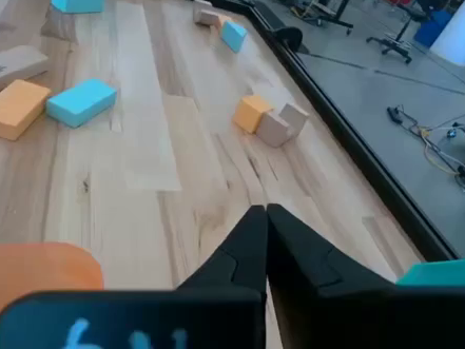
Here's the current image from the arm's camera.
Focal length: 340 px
Operator: In the photo, does the cyan block at (75,105) lie right or left of the small orange block at (253,107)?
Robot: left
Operator: Picture the gripper moving 3.7 in forward the way it points: would its fingertips end up past the cyan block at (75,105)? Answer yes or no.
Robot: no
